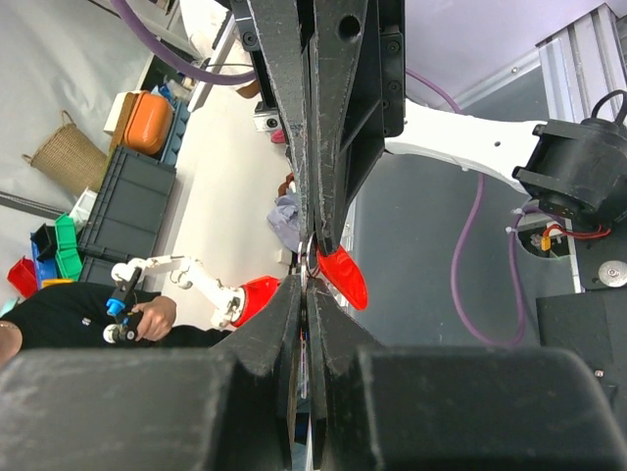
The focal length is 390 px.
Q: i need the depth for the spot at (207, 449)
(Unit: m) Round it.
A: 0.03
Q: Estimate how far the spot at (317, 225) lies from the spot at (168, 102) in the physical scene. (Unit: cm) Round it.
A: 265
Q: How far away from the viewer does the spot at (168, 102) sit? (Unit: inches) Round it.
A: 98
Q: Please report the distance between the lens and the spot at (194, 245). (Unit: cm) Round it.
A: 222
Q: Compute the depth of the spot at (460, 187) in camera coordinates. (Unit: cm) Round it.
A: 64
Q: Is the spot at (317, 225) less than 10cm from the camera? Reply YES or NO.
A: NO
